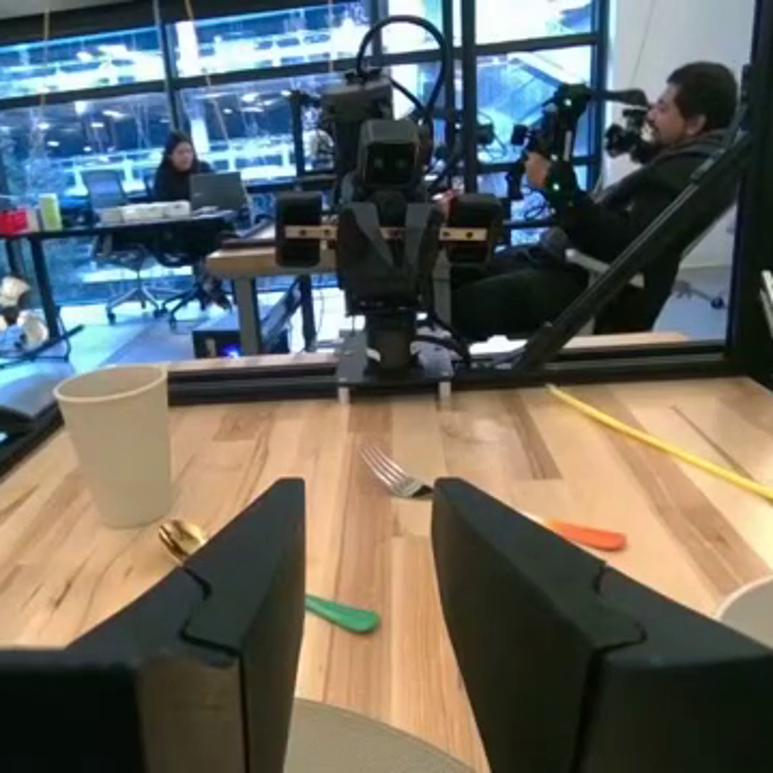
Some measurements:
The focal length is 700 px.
* **the spoon seen at 348,617 distance from lens:** 40.1 cm
* **Camera frame vertical offset sign from the tool axis for the spoon seen at 348,617:** down
